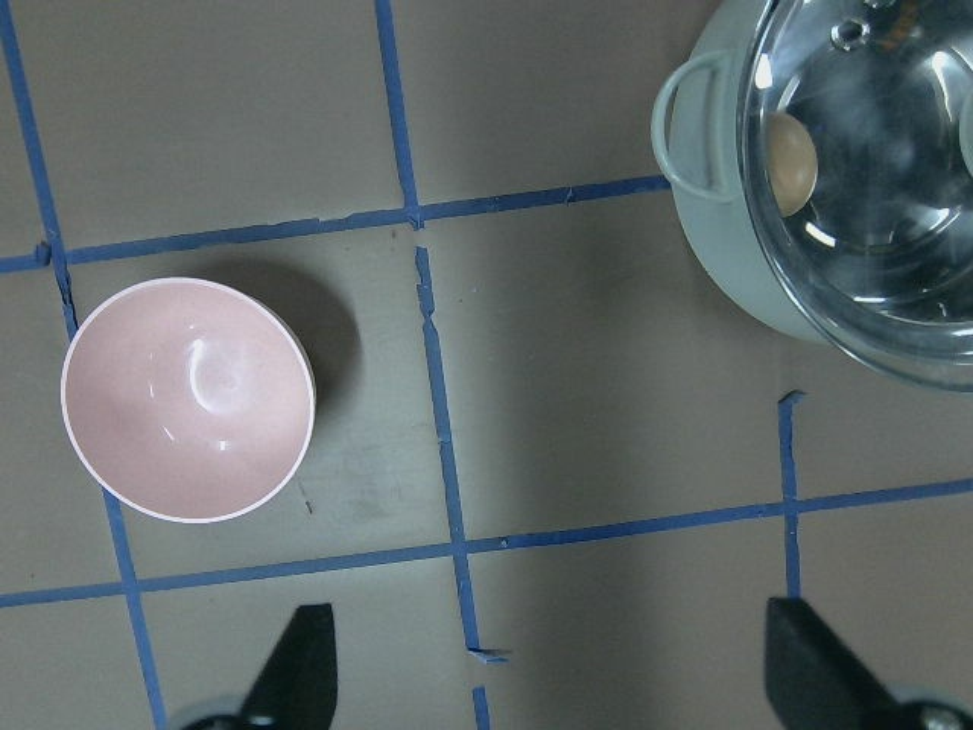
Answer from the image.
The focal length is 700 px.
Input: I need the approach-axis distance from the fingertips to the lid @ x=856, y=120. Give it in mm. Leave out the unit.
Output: 286
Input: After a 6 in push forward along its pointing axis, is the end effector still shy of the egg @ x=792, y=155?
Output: yep
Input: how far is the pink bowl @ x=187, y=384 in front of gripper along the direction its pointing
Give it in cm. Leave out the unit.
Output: 31.2
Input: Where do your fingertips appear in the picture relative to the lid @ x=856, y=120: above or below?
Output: below
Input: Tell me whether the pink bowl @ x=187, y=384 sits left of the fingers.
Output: yep
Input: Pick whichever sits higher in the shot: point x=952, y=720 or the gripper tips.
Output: the gripper tips
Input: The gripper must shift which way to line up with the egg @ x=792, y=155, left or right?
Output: right
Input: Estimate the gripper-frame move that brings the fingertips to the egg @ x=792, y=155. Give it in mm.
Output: 152 right / 147 up / 246 forward
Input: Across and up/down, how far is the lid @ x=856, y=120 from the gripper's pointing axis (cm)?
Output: 20.5 right / 17.5 up
